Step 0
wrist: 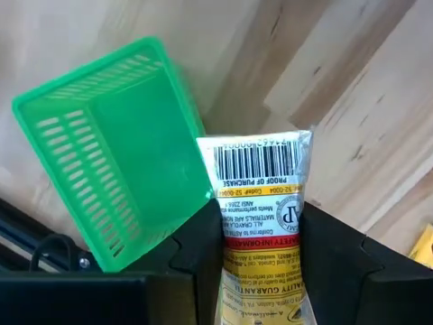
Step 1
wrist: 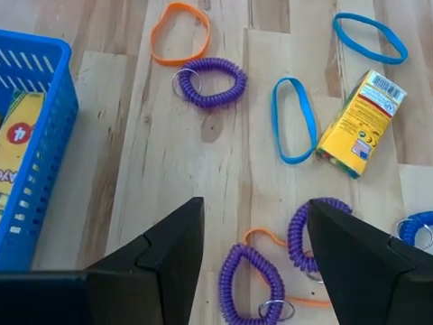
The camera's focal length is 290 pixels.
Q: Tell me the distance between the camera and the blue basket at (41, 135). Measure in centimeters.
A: Maybe 16 centimetres.
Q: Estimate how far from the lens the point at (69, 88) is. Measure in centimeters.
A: Looks like 20 centimetres.
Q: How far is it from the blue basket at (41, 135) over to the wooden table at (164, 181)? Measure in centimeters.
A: Around 8 centimetres, point to point.
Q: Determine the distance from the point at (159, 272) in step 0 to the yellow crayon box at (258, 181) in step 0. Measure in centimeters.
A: They're about 4 centimetres apart.
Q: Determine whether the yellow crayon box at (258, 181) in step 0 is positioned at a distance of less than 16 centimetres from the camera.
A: yes
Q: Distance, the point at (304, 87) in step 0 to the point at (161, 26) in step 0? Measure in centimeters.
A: Close to 11 centimetres.
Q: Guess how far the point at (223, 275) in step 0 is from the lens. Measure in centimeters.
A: 9 centimetres or so.
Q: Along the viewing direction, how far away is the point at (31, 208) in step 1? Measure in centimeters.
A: 18 centimetres from the camera.
